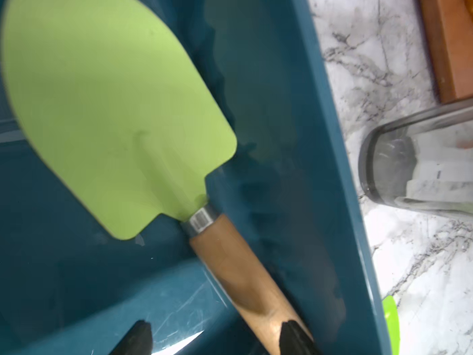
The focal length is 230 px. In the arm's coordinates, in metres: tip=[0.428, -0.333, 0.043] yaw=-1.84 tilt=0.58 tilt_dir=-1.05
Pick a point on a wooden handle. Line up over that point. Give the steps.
Wooden handle: pixel (219, 246)
Where the gripper would land: (190, 301)
Gap right in the image ≈ 0.009 m
Gap up in the image ≈ 0.032 m
Image right, in the arm's axes = (cos(yaw), sin(yaw)) = (cos(-1.84), sin(-1.84)) = (-0.266, -0.964)
Image up, in the arm's axes = (-sin(yaw), cos(yaw)) = (0.964, -0.266)
Move = gap right · image right + gap up · image up = 0.009 · (-0.266, -0.964) + 0.032 · (0.964, -0.266) = (0.028, -0.017) m
Goal = tip + move = (0.428, -0.333) + (0.028, -0.017) = (0.456, -0.350) m
Distance to move = √(0.028² + (-0.017)²) = 0.033 m
Already lined up (within 0.02 m)? 0.033 ≥ 0.02, so no
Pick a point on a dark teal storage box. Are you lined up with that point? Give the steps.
Dark teal storage box: pixel (14, 294)
Where the gripper would land: (190, 301)
Gap right in the image ≈ -0.072 m
Gap up in the image ≈ 0.017 m
Image right, in the arm's axes = (cos(yaw), sin(yaw)) = (cos(-1.84), sin(-1.84)) = (-0.266, -0.964)
Image up, in the arm's axes = (-sin(yaw), cos(yaw)) = (0.964, -0.266)
Move = gap right · image right + gap up · image up = -0.072 · (-0.266, -0.964) + 0.017 · (0.964, -0.266) = (0.036, 0.065) m
Goal = tip + move = (0.428, -0.333) + (0.036, 0.065) = (0.464, -0.268) m
Distance to move = √(0.036² + 0.065²) = 0.074 m
Lined up (within 0.02 m)? 0.074 ≥ 0.02, so no
